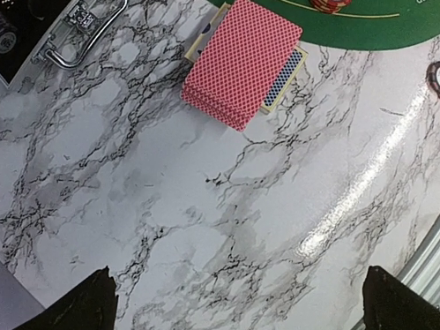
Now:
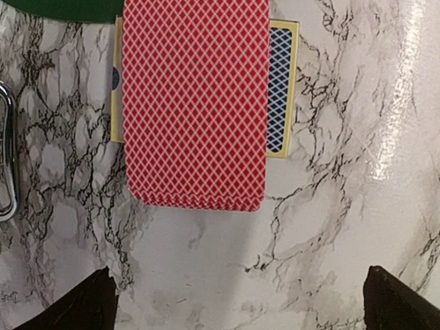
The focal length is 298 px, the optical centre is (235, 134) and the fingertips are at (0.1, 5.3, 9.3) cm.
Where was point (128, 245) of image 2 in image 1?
[140, 127]
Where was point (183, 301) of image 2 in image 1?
[150, 186]
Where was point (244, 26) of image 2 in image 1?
[285, 38]
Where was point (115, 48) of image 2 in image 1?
[215, 15]
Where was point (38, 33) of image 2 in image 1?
out of view
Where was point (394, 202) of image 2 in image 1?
[315, 182]
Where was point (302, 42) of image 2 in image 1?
[303, 67]
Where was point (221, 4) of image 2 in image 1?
[280, 24]
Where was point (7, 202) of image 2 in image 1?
[69, 60]
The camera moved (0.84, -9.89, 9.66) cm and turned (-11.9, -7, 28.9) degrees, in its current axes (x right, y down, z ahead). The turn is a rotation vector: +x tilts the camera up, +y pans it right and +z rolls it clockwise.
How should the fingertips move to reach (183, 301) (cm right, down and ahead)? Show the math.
Match in image 1: (150, 186)
Lens distortion: too large to triangulate
Depth ≈ 18.4 cm
Right of the camera ≈ -3.6 cm
Down from the camera ≈ 11.6 cm
Offset = (right, down, depth) - fingertips = (-3.6, 11.6, 18.4) - (0.1, 5.3, 9.3) = (-3.7, 6.3, 9.1) cm
Between the fingers? no
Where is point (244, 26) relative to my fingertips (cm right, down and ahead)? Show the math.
Match in image 1: (285, 38)
Lens distortion: too large to triangulate
Depth ≈ 11.5 cm
Right of the camera ≈ 0.4 cm
Down from the camera ≈ -4.4 cm
Offset = (right, down, depth) - fingertips = (0.4, -4.4, 11.5) - (0.1, 5.3, 9.3) = (0.3, -9.7, 2.2) cm
Between the fingers? no
